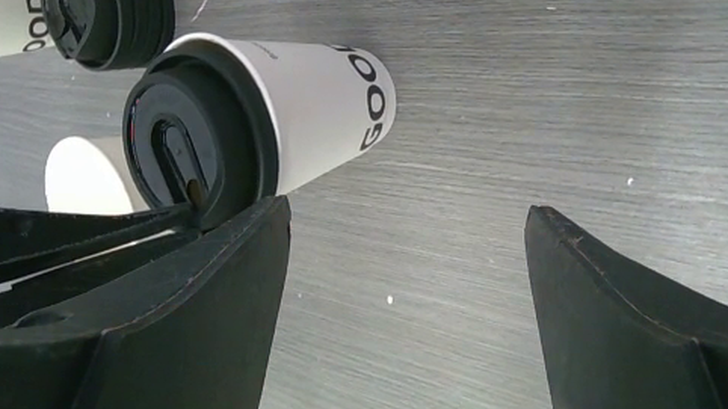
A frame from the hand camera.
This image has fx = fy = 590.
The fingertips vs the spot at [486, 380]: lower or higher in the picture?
The fingertips are higher in the picture.
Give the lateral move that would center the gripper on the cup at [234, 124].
My estimate is 7.2 cm left.
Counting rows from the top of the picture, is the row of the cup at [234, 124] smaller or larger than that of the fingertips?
The row number is smaller for the cup at [234, 124].
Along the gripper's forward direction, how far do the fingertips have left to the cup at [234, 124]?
Estimated 8.1 cm.
